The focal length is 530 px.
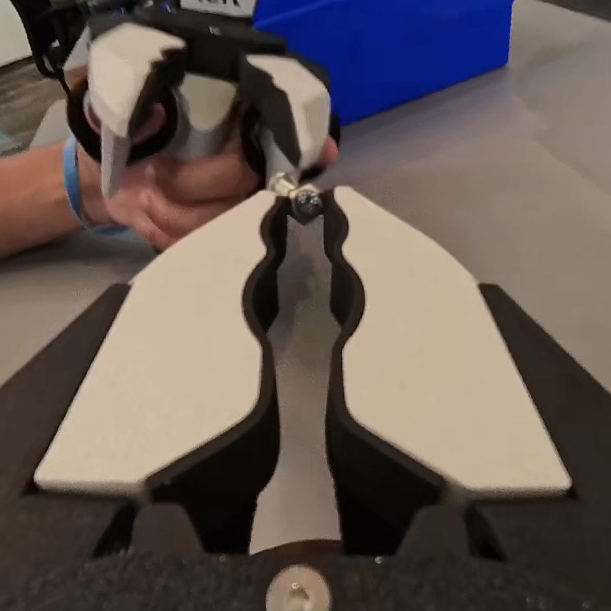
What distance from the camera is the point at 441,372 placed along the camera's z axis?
0.080m

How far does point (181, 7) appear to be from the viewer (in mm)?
250

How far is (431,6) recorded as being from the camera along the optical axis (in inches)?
14.36

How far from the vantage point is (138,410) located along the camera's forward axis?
0.244ft

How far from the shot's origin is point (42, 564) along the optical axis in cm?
5.9

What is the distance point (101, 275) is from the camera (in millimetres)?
356

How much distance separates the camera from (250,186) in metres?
0.254

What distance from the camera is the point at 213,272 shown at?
98 mm

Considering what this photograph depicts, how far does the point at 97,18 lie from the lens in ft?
0.664
